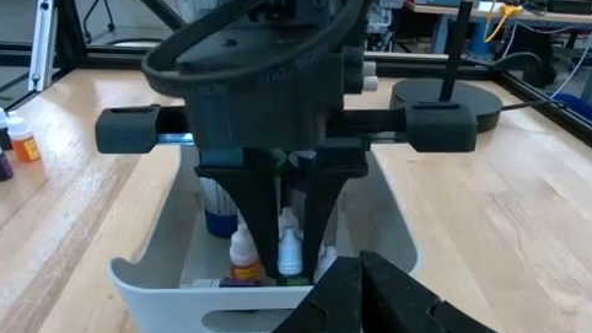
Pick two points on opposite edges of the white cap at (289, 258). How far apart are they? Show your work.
Real size ~ 2.5 cm
Opposite edges: (289, 229), (289, 275)
Apparent size = 275 - 229 = 46 px
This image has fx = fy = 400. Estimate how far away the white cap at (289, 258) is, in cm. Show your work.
Depth = focal length * real size / apparent size = 400 * 2.5 / 46 = 21.7 cm
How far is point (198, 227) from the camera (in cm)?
31.0
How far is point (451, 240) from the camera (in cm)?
32.6
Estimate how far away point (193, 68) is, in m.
0.133
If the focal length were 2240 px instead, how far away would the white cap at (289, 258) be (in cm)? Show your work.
Depth = focal length * real size / apparent size = 2240 * 2.5 / 46 = 121.7 cm
